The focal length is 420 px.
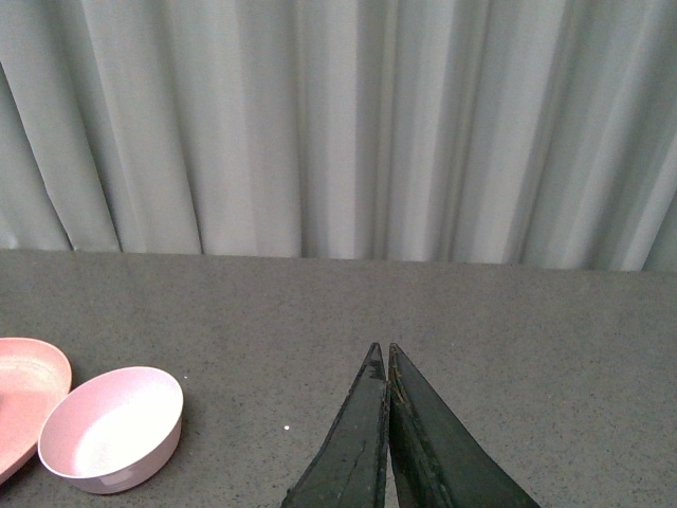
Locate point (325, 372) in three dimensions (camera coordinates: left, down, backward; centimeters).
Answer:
(1.6, 13.2, -49.4)

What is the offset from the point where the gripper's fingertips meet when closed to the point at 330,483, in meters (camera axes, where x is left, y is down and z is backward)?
(0.009, 0.010, 0.040)

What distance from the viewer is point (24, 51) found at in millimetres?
550

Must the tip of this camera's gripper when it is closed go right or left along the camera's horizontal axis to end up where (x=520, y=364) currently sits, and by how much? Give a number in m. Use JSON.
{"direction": "right", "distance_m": 0.212}

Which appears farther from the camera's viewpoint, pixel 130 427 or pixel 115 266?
pixel 115 266

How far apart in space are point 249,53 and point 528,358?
0.53m

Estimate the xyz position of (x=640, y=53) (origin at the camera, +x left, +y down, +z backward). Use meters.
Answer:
(-0.397, -0.271, -0.550)

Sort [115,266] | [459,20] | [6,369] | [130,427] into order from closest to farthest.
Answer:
1. [130,427]
2. [6,369]
3. [459,20]
4. [115,266]

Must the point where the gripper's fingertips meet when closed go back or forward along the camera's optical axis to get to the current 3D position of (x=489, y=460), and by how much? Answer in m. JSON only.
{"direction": "back", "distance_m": 0.034}

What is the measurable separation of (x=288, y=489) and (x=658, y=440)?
1.204ft

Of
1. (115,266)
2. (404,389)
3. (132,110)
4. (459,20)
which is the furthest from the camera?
(115,266)

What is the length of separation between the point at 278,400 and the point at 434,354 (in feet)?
0.65

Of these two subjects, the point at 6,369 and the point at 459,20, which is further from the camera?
the point at 459,20

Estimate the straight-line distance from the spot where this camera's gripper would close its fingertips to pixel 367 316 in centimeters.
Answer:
49.0

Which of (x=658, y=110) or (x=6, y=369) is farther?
(x=658, y=110)

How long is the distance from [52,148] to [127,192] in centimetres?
11.6

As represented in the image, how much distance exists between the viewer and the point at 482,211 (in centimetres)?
70.0

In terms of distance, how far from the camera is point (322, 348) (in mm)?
529

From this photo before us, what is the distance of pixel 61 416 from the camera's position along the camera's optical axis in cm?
39.3

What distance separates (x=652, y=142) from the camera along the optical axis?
0.62 meters

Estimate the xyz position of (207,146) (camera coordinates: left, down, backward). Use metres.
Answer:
(0.199, -0.171, -0.638)

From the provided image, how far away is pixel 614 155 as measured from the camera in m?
0.62

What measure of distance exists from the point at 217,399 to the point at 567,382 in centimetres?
39.8

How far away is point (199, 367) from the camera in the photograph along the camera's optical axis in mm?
500

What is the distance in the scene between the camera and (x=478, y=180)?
0.68 m

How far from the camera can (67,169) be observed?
63.9 cm

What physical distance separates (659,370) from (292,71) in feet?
1.99
